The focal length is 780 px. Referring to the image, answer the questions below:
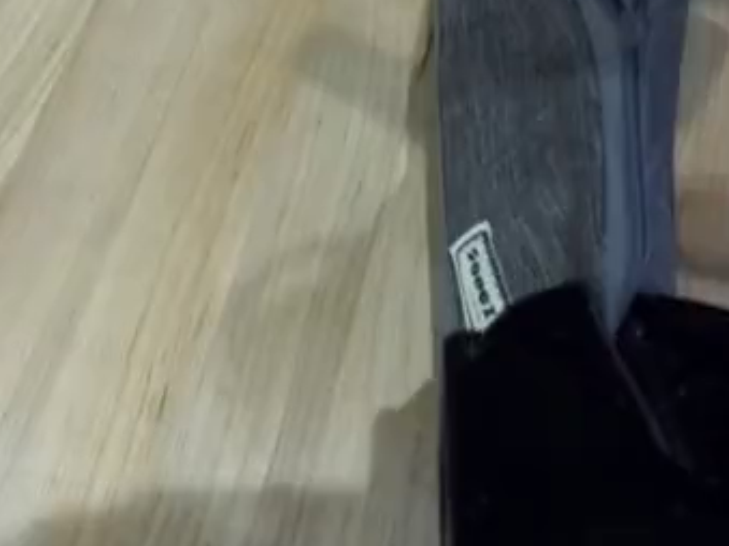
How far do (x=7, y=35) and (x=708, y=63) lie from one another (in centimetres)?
29.1

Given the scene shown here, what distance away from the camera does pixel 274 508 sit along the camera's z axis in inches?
10.21

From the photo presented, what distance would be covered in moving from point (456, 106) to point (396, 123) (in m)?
0.052

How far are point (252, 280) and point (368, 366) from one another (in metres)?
0.052

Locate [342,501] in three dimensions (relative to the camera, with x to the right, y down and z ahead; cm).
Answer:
(-0.7, 7.5, 26.0)

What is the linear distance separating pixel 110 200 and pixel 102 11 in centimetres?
8.7

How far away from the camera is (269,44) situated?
323 mm

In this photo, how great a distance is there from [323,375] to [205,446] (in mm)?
45

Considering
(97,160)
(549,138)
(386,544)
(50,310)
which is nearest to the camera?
(549,138)

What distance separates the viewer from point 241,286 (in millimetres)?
286

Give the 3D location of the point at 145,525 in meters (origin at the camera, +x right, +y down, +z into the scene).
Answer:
(-0.069, 0.079, 0.257)

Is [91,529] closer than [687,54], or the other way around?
[91,529]

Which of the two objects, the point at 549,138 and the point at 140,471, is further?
the point at 140,471

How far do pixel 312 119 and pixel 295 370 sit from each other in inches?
3.99

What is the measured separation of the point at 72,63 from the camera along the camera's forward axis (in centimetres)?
31.7

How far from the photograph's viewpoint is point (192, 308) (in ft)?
0.927

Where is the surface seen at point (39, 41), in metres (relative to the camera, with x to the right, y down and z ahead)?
(-0.129, -0.093, 0.320)

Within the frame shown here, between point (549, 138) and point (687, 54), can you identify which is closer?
point (549, 138)

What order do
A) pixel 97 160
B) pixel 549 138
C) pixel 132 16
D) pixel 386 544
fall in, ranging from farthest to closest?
1. pixel 132 16
2. pixel 97 160
3. pixel 386 544
4. pixel 549 138

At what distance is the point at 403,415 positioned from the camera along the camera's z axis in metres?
0.271

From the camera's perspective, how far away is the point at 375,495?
0.261 meters

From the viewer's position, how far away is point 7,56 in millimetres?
317

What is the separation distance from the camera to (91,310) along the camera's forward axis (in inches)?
11.07
